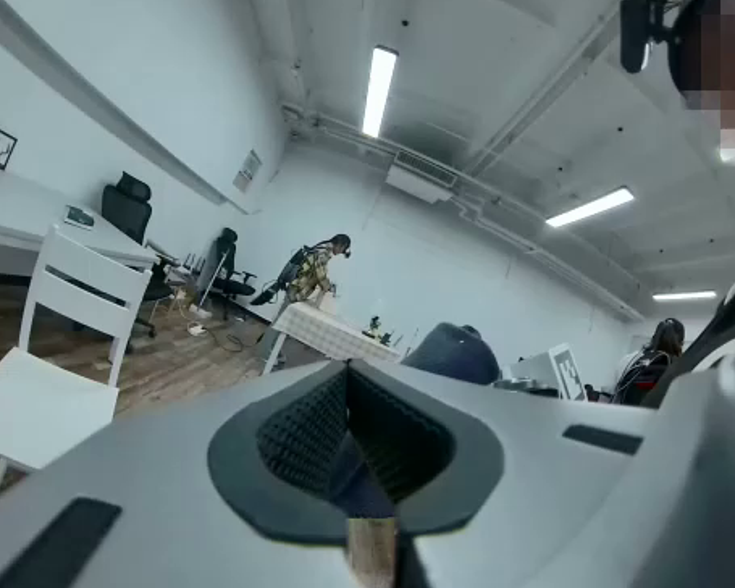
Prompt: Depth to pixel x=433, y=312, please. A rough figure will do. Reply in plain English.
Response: The camera is separated from pixel x=433, y=312 by 362 cm.

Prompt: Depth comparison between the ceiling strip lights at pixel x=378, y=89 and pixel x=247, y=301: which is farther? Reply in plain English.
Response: Depth comparison of the ceiling strip lights at pixel x=378, y=89 and pixel x=247, y=301: the farther is pixel x=247, y=301.

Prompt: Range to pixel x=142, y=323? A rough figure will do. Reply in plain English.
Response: The distance between the lens and pixel x=142, y=323 is 148 cm.

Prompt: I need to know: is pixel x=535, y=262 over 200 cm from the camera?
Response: Yep

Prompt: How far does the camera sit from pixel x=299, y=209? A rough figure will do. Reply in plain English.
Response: Pixel x=299, y=209 is at a depth of 344 cm.

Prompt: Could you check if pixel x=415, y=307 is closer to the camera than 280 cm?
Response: Nope

